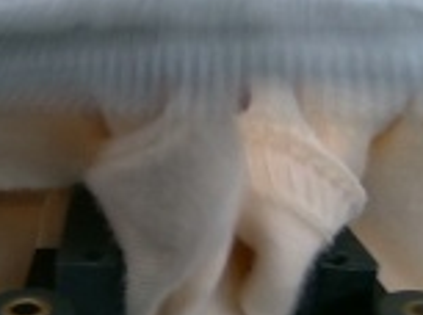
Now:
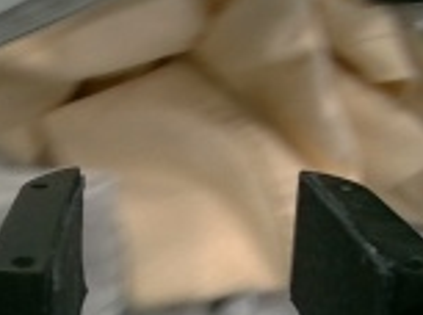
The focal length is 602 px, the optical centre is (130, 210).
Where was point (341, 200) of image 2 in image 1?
on the gripper
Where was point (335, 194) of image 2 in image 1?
on the gripper
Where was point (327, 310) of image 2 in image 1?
on the gripper
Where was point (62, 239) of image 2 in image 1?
on the gripper
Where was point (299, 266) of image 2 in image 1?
on the gripper
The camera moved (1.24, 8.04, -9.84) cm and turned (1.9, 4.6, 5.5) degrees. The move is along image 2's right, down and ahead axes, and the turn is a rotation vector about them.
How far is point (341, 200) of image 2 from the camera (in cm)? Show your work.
In image 1: it moves with the camera, so can't triangulate
Depth ≈ 8.9 cm
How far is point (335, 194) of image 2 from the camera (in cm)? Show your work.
In image 1: it moves with the camera, so can't triangulate
Depth ≈ 9.1 cm
